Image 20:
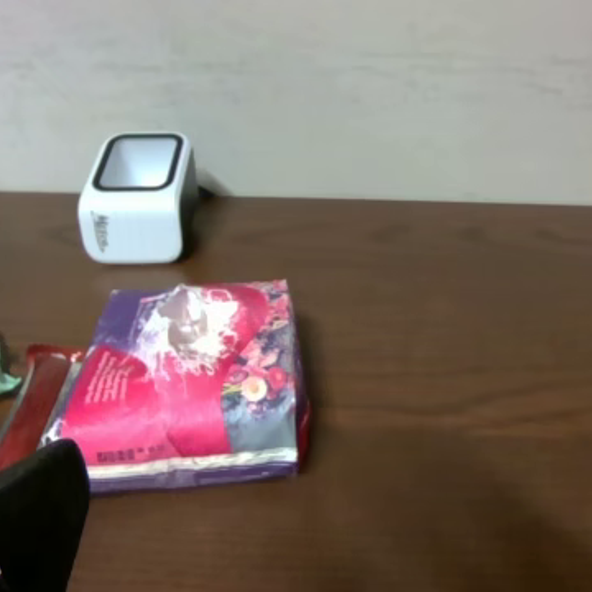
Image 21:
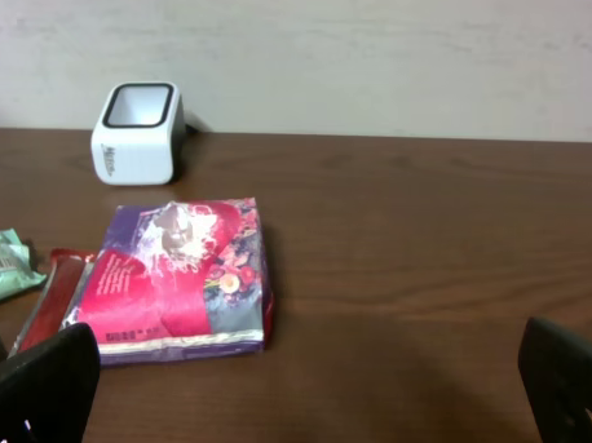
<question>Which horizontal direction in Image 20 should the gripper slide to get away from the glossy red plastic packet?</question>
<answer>Right</answer>
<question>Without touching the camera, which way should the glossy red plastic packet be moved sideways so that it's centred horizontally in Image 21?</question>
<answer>Right</answer>
